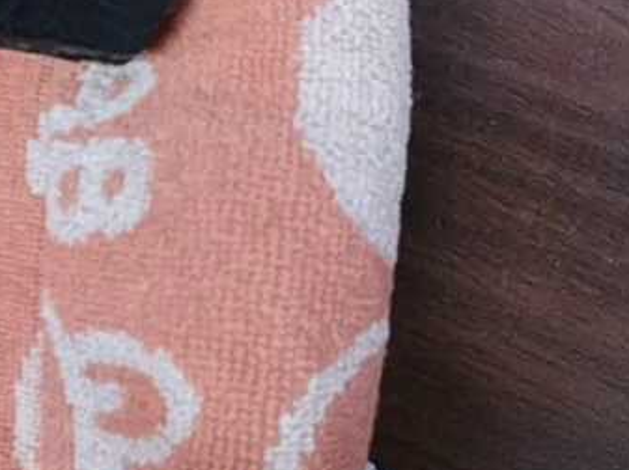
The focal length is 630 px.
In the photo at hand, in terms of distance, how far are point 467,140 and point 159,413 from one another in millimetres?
75

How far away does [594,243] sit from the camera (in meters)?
0.117

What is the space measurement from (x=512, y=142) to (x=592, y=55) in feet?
0.091

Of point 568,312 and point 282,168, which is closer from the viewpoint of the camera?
point 282,168

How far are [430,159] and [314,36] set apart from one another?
43 mm

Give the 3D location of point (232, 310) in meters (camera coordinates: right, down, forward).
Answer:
(-0.011, 0.010, 0.081)

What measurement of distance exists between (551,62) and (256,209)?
2.93 inches

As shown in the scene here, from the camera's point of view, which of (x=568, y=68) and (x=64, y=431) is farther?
(x=568, y=68)

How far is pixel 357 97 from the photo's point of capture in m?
0.083

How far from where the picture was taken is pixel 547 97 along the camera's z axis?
11.9 cm

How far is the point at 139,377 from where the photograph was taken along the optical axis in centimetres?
8.4

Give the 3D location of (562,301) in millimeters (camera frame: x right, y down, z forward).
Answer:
(48, 12, 116)

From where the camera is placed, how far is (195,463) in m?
0.080

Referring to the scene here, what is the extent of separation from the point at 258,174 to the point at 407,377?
0.053 meters

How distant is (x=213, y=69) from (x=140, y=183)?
0.019 metres

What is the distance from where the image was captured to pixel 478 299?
11.6cm

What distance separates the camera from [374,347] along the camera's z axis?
0.274 feet

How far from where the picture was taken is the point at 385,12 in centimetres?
8.6

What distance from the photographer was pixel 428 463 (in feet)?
0.373

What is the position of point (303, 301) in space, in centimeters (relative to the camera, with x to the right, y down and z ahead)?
(-0.1, 0.8, 8.0)

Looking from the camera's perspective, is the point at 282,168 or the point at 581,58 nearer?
the point at 282,168
